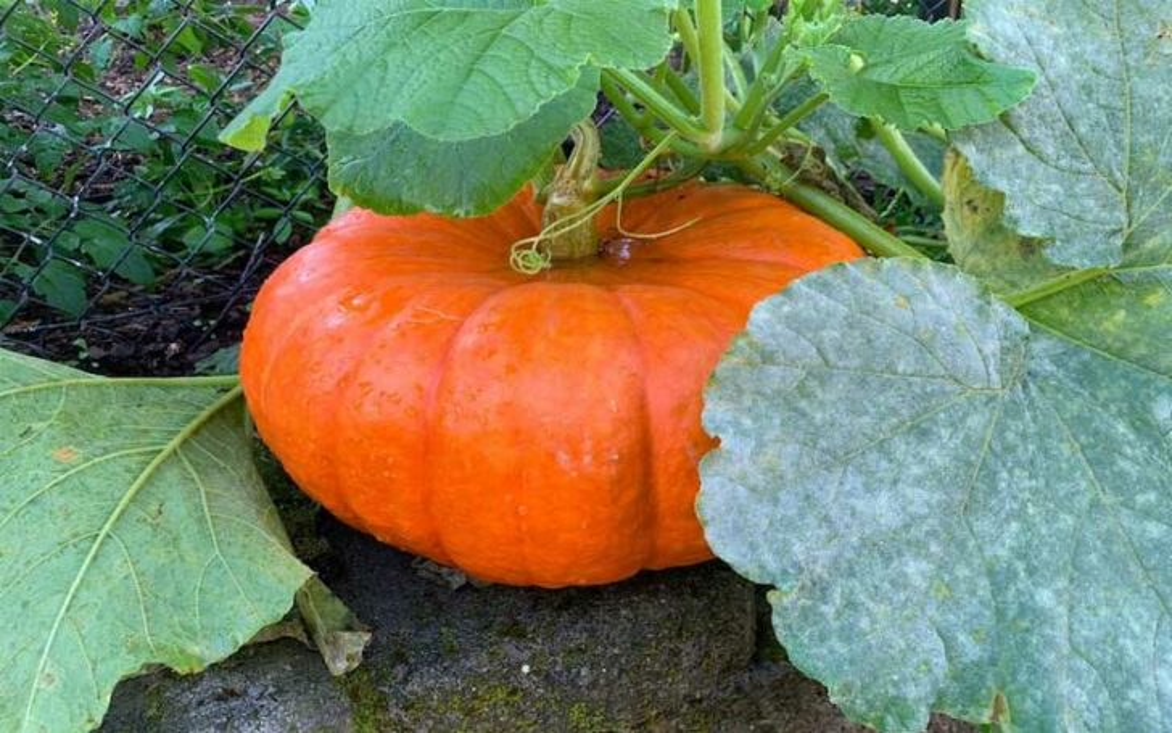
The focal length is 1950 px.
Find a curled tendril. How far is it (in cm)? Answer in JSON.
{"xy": [535, 245], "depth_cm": 106.4}
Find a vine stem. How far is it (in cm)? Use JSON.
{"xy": [826, 207], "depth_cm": 116.0}
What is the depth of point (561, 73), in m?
0.854
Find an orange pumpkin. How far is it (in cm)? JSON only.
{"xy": [517, 377], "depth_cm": 98.9}
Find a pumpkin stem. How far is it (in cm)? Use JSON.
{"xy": [575, 198], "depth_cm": 107.6}
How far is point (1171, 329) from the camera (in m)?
0.960
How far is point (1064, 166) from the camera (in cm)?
97.0
